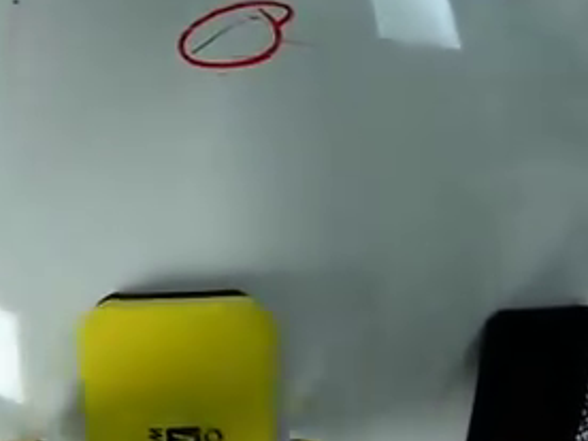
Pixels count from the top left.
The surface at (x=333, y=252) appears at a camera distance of 14 cm.
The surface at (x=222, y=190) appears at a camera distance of 13 cm.
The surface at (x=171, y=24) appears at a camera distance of 13 cm.
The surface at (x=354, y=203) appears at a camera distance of 15 cm.
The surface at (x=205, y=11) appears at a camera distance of 14 cm.
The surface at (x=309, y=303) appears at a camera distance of 14 cm.
